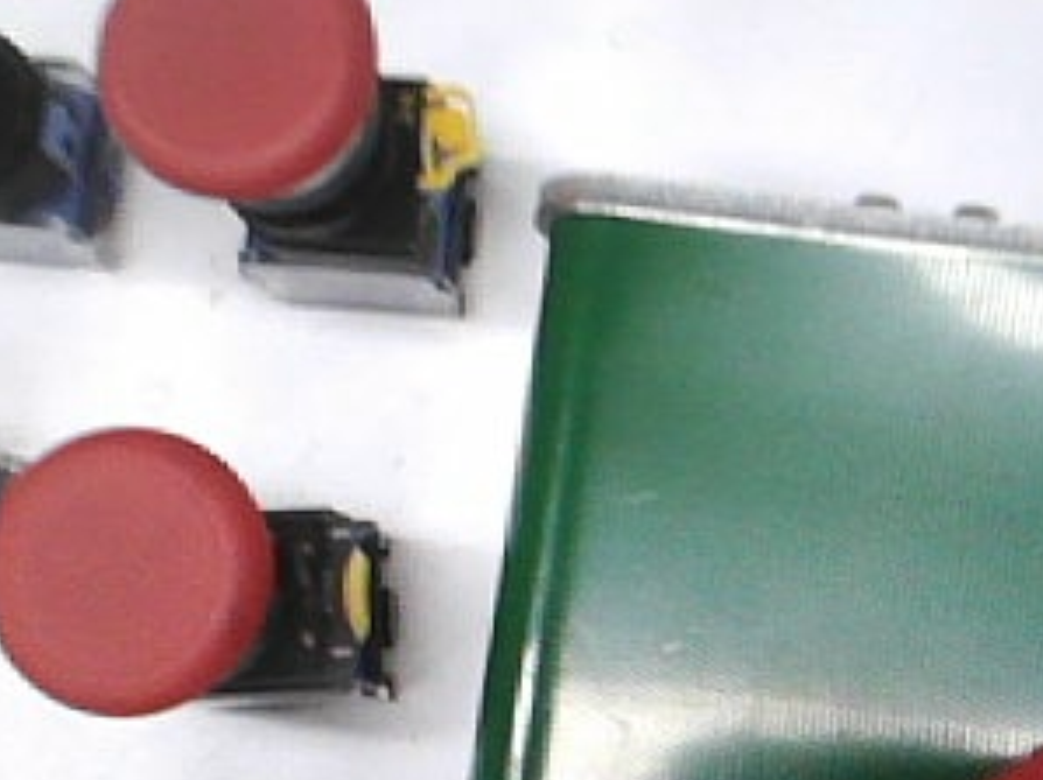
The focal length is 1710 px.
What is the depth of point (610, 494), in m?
0.228
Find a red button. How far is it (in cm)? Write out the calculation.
Position in the image: (131, 547)
Opposite edges: (129, 431), (129, 715)
Size in the image = 715 − 431 = 284 px
Actual size ≈ 3.7 cm
Depth = focal length × actual size ÷ size in the image = 1710 × 3.7 ÷ 284 = 22.3 cm
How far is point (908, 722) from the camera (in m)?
0.222
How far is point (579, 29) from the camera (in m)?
0.308
